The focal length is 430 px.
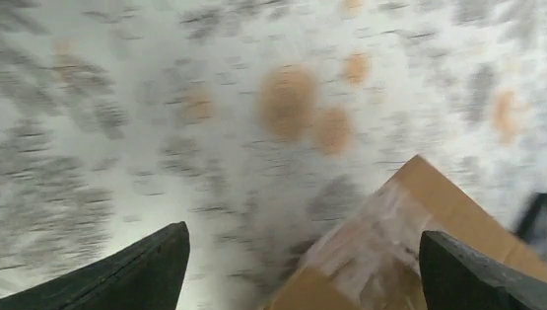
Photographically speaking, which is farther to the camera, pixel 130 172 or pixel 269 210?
pixel 269 210

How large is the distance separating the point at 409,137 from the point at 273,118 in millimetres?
133

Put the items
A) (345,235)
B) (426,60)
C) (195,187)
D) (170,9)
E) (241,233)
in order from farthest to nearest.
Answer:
1. (426,60)
2. (241,233)
3. (195,187)
4. (170,9)
5. (345,235)

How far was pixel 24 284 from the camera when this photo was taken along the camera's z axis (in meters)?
0.156

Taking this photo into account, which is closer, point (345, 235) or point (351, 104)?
point (345, 235)

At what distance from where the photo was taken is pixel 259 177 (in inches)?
8.62

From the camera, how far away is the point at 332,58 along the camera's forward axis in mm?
234

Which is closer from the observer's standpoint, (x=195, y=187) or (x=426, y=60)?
(x=195, y=187)

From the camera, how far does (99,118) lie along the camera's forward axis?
6.37 inches

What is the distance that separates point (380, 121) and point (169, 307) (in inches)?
7.57

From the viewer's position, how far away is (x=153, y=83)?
172mm

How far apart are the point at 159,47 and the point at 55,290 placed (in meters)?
0.107

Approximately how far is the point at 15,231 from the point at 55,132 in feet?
0.120

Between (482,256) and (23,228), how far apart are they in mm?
150

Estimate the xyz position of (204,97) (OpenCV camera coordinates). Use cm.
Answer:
(-2.9, -2.4, 18.8)

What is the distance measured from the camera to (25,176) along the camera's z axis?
15.0 centimetres

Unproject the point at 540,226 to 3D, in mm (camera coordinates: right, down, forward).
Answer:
(367, 97, 544)

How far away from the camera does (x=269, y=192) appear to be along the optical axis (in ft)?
0.739

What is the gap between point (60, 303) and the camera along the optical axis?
0.263 feet

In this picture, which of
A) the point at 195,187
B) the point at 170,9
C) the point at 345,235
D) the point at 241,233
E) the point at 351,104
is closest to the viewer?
the point at 345,235

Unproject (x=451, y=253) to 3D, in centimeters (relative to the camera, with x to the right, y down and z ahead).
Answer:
(5.0, 2.7, 11.3)

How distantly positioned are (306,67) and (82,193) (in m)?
0.122

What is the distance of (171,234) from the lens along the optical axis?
0.447ft
